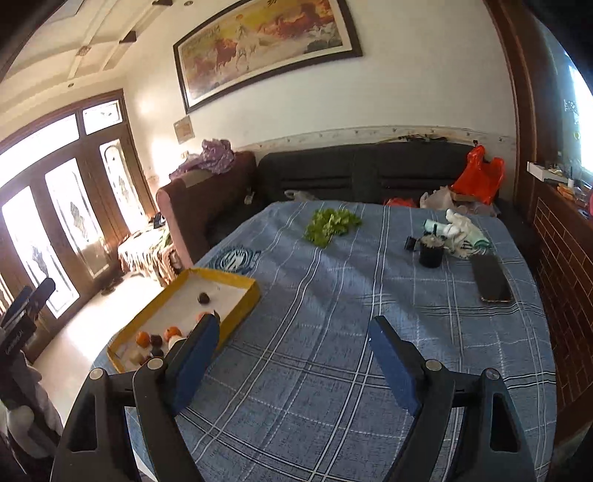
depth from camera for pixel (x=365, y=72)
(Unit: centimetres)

121.2 cm

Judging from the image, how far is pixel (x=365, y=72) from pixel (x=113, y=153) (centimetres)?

326.2 cm

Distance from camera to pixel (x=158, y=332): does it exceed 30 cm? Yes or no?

Yes

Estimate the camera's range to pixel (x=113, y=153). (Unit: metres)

2.248 m

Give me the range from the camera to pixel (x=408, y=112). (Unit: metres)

1.269 m

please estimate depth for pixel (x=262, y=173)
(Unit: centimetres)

182.4 cm

